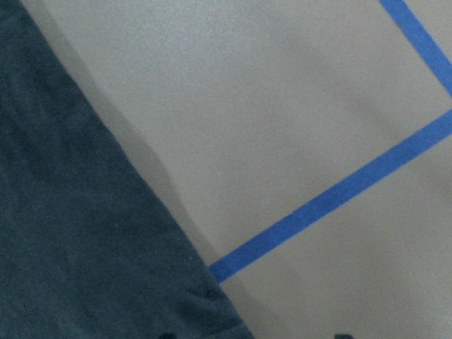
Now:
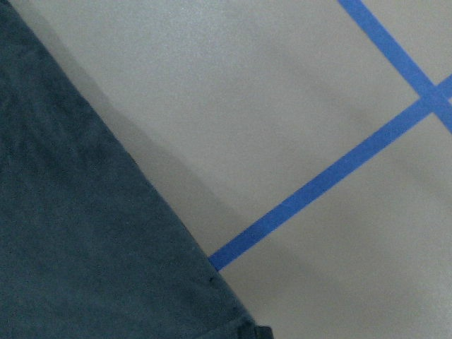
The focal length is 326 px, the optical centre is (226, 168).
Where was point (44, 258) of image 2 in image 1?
[17, 258]
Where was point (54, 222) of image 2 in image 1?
[30, 217]
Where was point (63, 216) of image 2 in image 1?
[41, 211]
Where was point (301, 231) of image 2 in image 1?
[312, 247]
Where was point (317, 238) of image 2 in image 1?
[330, 256]
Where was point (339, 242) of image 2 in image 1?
[355, 262]
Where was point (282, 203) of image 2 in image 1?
[292, 214]
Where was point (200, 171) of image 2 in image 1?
[202, 171]
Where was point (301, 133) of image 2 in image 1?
[319, 136]
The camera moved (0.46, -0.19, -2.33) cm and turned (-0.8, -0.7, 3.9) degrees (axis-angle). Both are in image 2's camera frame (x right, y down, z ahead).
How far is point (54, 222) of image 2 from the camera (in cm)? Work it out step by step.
Same point in image 1: (30, 217)
Lens distortion: small
Corrected for the turn = (30, 217) rotated by (0.8, 0.7, -3.9) degrees = (39, 225)
Shift in x = 39 - 54 = -15 px
Pixels from centre = 39 - 226 = -187 px
Depth = (focal length * move right - pixels from centre * move ahead) / shift = (326 * 0.46 - (-187) * (-2.33)) / (-15) = (149.96 - 435.71) / (-15) = -285.75 / (-15) = 19.1 cm
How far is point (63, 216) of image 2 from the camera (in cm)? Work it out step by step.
Same point in image 1: (41, 211)
Lens distortion: small
Corrected for the turn = (41, 211) rotated by (0.8, 0.7, -3.9) degrees = (50, 218)
Shift in x = 50 - 63 = -13 px
Pixels from centre = 50 - 226 = -176 px
Depth = (focal length * move right - pixels from centre * move ahead) / shift = (326 * 0.46 - (-176) * (-2.33)) / (-13) = (149.96 - 410.08) / (-13) = -260.12 / (-13) = 20.0 cm
